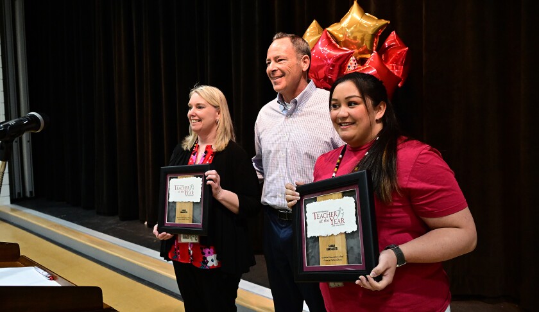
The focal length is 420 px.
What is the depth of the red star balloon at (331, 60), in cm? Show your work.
Edges: (342, 47), (316, 86)
Actual span ≈ 24.8 cm
Span in pixels = √((342 - 316)² + (86 - 47)²) = 47 px
Depth = focal length · actual span / span in pixels = 420 · 24.8 / 47 = 221.6 cm
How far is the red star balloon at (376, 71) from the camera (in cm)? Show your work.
Edges: (361, 66), (391, 97)
Actual span ≈ 21.5 cm
Span in pixels = √((391 - 361)² + (97 - 66)²) = 43 px
Depth = focal length · actual span / span in pixels = 420 · 21.5 / 43 = 210.0 cm
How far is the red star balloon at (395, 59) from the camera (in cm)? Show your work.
Edges: (392, 31), (400, 87)
Actual span ≈ 29.9 cm
Span in pixels = √((400 - 392)² + (87 - 31)²) = 57 px
Depth = focal length · actual span / span in pixels = 420 · 29.9 / 57 = 220.3 cm
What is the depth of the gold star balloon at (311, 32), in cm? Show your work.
Edges: (314, 19), (310, 48)
Actual span ≈ 17.4 cm
Span in pixels = √((314 - 310)² + (48 - 19)²) = 29 px
Depth = focal length · actual span / span in pixels = 420 · 17.4 / 29 = 252.0 cm
